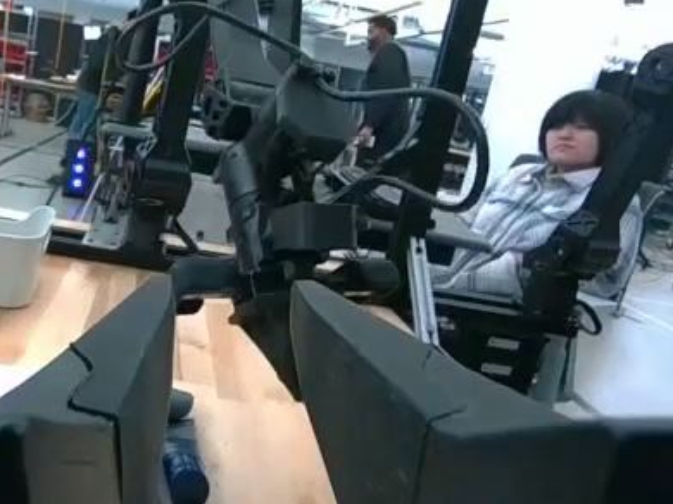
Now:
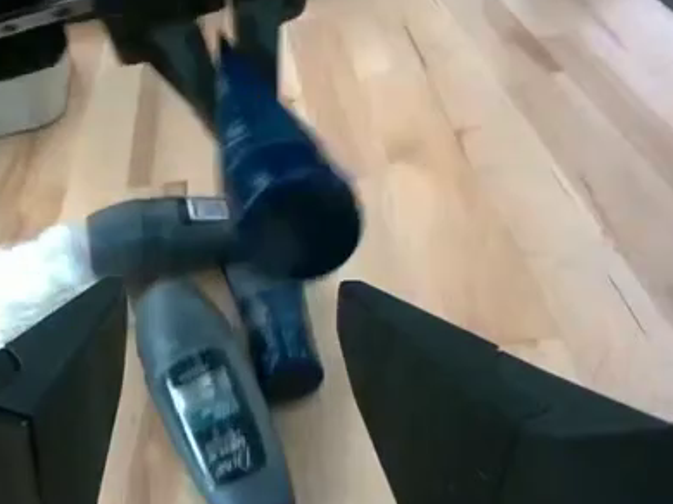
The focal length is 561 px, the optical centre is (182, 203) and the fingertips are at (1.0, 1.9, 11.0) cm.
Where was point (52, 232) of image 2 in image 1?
[13, 368]
